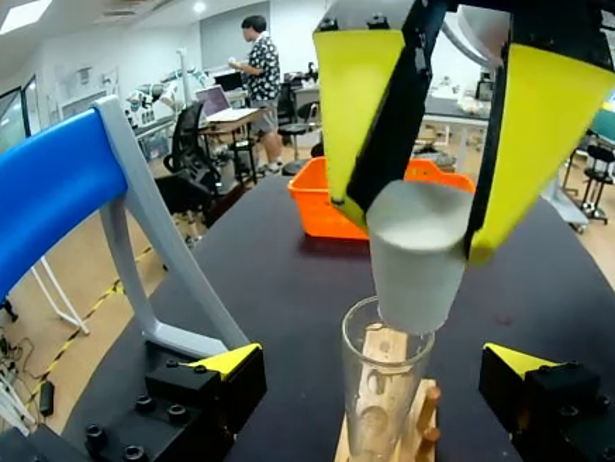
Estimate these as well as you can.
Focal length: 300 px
**Question:** Tell me if the spot at pixel (158, 216) is nearer to the camera than 0.41m. Answer yes or no.
**Answer:** Yes

**Question:** What's the depth of the spot at pixel (594, 204) in this frame?
**Answer:** 1.61m

**Question:** Tell me: the spot at pixel (556, 131) or the spot at pixel (162, 66), which is nearer the camera?
**Answer:** The spot at pixel (556, 131)

**Question:** how far apart the spot at pixel (556, 131) and the spot at pixel (158, 216)
**Answer:** 0.23m

